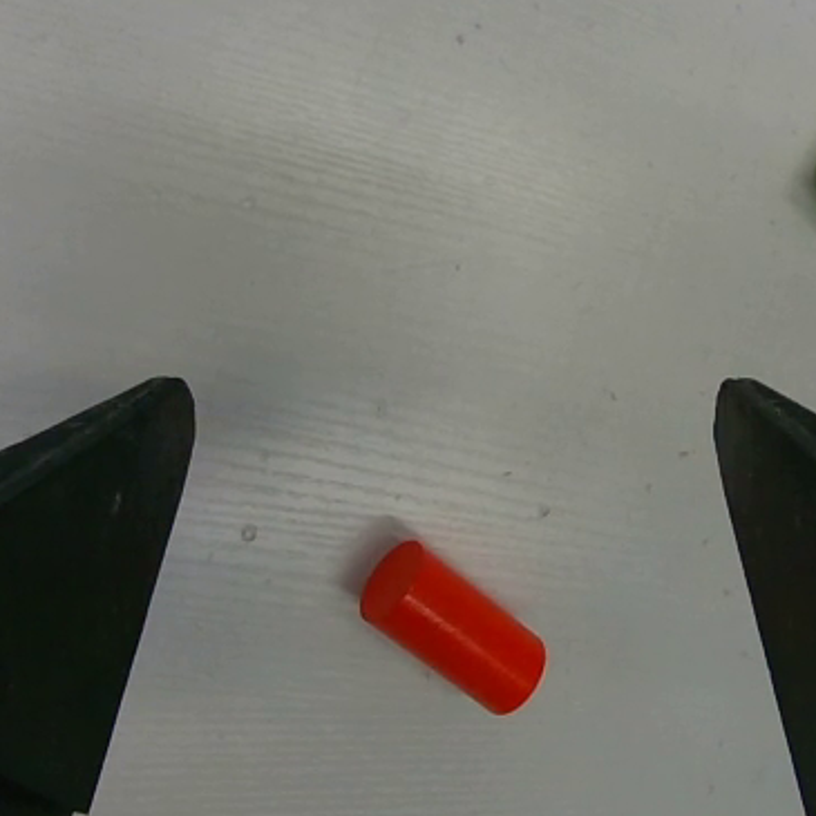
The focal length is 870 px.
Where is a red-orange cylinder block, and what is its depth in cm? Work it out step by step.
Position in the image: (421, 602)
Endpoints: (377, 570), (536, 685)
Size in the image = √((536 − 377)² + (685 − 570)²) = 196 px
Actual size ≈ 5.3 cm
Distance = focal length × actual size / size in the image = 870 × 5.3 / 196 = 23.5 cm
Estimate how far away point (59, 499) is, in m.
0.105
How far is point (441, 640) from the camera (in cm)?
22.6
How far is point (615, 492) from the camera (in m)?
0.266
